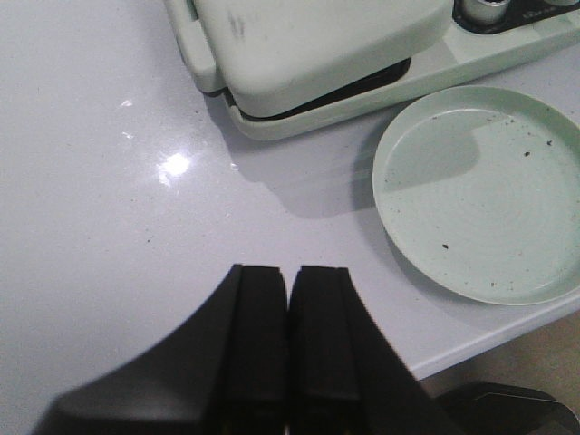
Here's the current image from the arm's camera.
<question>Give the depth of the surface at <211, 198> relative to the camera. A rough figure will do.</question>
<answer>369mm</answer>
<question>Estimate the real-world distance between the surface at <91, 72> and the surface at <134, 216>. A rough figure will do.</question>
<answer>157mm</answer>
<question>i need the depth for the surface at <91, 72>
A rough figure will do.</question>
<answer>422mm</answer>
<question>Please tell me the depth of the surface at <427, 373> as seen from the camera. A rough figure will do.</question>
<answer>315mm</answer>
<question>In three-dimensional space, how far apart are the surface at <106, 19> and the surface at <499, 364>? A rough figure will do.</question>
<answer>1046mm</answer>
<question>Is it the surface at <134, 216> or the surface at <499, 364> that's closer to the camera?</question>
<answer>The surface at <134, 216></answer>
<question>Please give distance of the surface at <392, 107> from the surface at <211, 198>. A rough figure will do.</question>
<answer>180mm</answer>
<question>depth of the surface at <392, 107>
A rough figure will do.</question>
<answer>400mm</answer>
